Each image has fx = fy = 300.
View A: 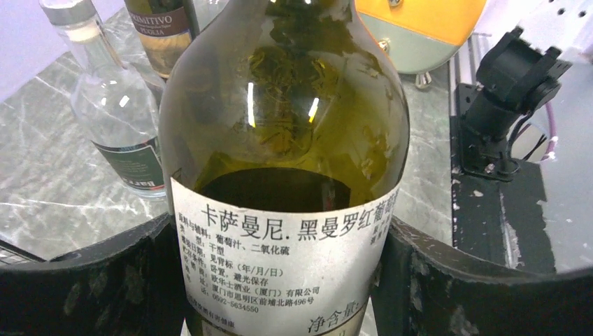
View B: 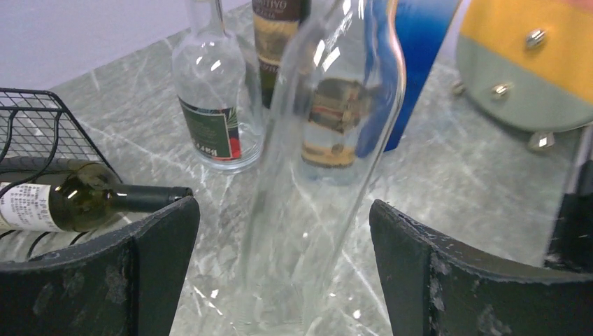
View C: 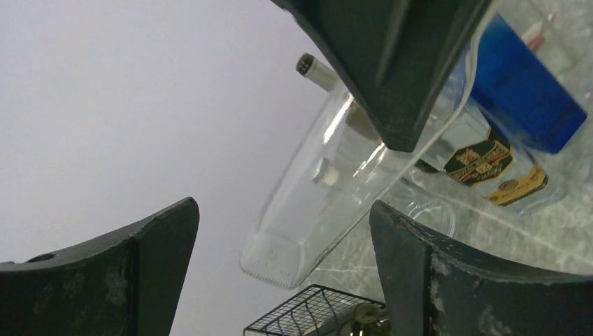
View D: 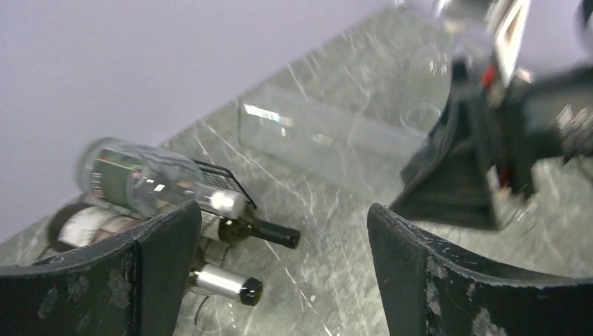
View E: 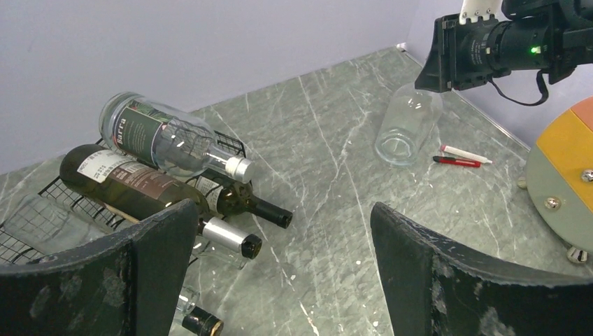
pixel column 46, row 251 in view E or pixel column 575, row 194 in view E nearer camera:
pixel column 46, row 251 in view E
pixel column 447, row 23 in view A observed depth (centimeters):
42.0
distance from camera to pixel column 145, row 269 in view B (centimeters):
9.4
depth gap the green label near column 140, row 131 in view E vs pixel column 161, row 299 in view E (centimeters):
30.6
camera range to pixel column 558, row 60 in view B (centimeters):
36.3
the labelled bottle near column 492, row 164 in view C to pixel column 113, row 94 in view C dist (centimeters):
63.3
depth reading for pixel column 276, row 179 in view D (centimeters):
56.8
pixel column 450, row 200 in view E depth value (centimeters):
58.3
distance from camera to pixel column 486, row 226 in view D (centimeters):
20.0
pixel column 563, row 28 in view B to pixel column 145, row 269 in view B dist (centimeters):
48.4
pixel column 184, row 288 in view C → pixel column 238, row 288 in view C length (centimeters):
11.0
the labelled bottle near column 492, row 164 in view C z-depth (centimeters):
30.1
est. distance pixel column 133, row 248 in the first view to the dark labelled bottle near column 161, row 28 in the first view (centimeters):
33.3
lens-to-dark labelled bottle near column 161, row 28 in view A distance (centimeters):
34.1
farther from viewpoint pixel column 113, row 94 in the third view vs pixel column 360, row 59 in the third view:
pixel column 113, row 94 in the third view
